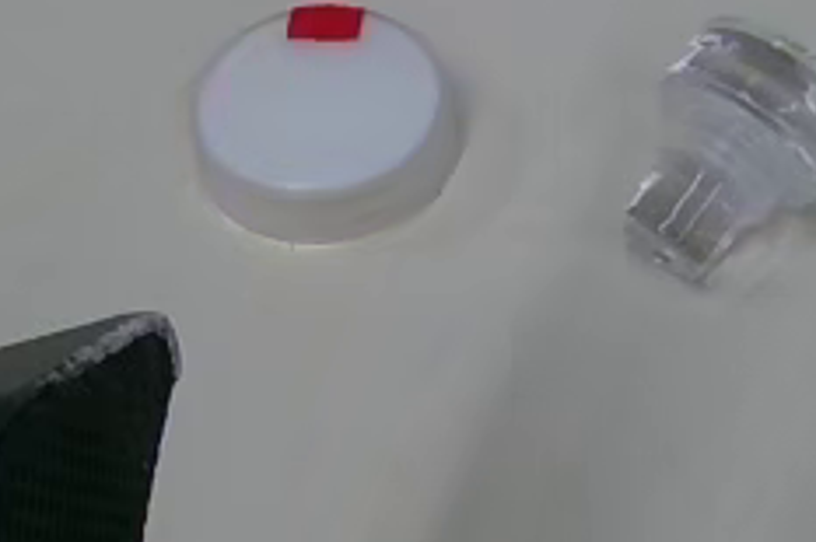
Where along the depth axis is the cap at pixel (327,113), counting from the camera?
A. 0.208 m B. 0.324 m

A.

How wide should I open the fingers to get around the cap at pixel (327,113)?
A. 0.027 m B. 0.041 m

B.

